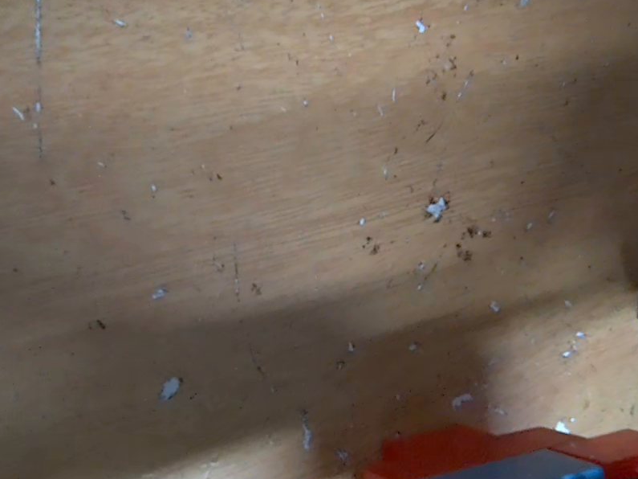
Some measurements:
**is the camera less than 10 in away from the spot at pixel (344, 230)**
yes

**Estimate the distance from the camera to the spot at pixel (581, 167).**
8.2 in

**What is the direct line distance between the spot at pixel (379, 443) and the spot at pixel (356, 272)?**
2.0 in

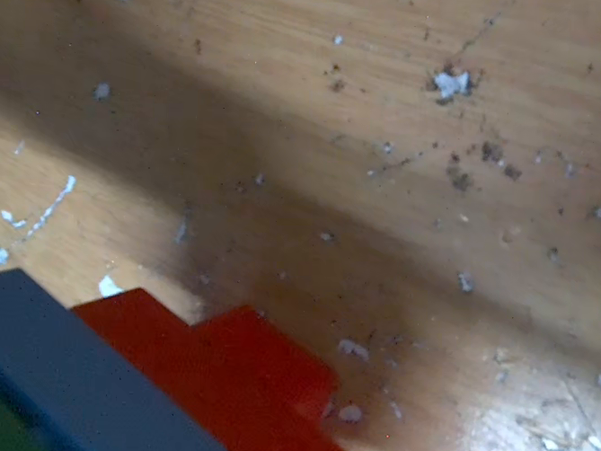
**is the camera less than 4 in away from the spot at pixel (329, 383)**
no

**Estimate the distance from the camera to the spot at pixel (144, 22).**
6.4 in

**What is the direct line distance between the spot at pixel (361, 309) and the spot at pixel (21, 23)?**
5.0 in

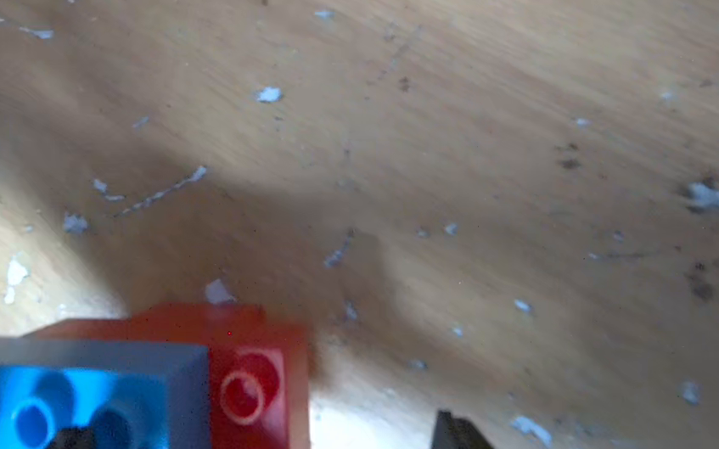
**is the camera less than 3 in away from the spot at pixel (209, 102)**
no

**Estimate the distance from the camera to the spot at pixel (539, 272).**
5.7 in

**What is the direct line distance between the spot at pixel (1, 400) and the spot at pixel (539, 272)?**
4.6 in

